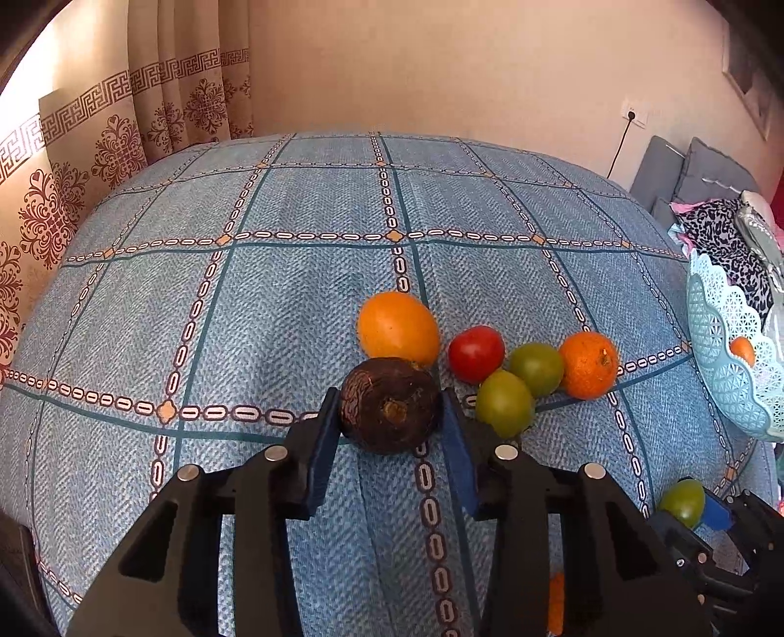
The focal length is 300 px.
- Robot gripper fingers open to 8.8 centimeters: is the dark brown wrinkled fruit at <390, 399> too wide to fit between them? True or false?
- False
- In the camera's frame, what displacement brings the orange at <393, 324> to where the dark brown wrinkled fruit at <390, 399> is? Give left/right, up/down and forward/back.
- 0.1 centimeters to the left, 2.7 centimeters down and 2.5 centimeters back
